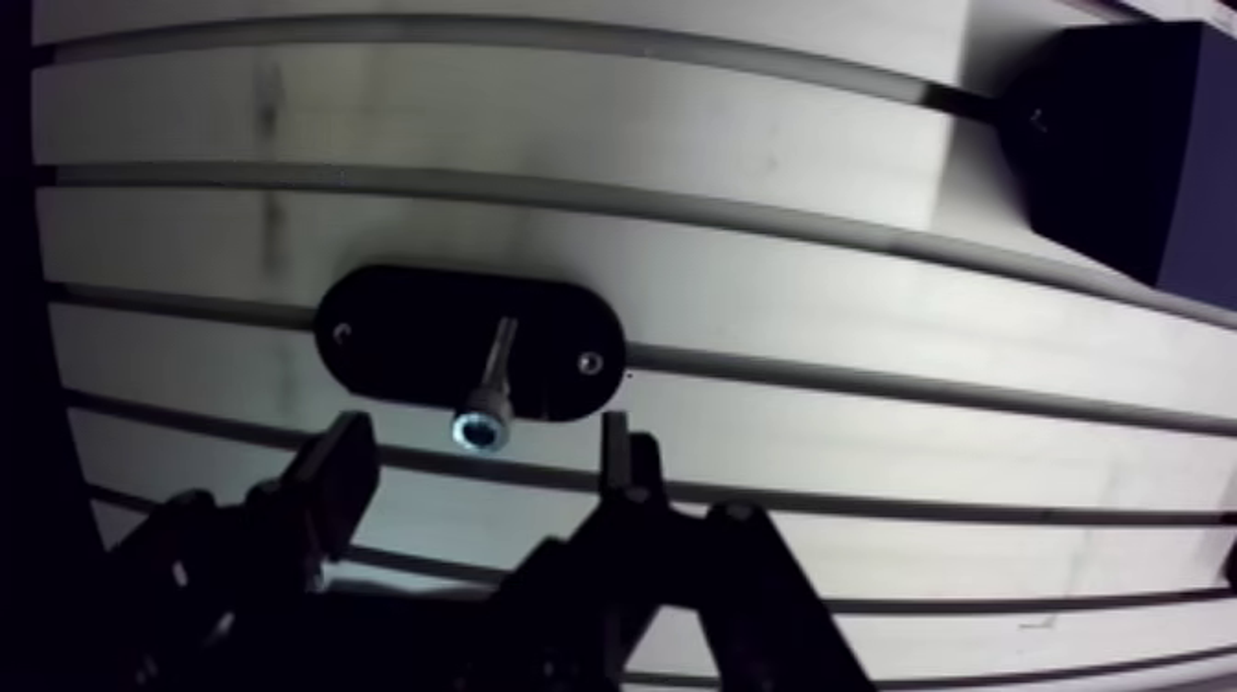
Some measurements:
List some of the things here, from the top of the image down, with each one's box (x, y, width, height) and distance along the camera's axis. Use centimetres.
1. black oval plate: [315, 267, 311, 154], 21.8 cm
2. metal bolt: [453, 317, 64, 136], 18.4 cm

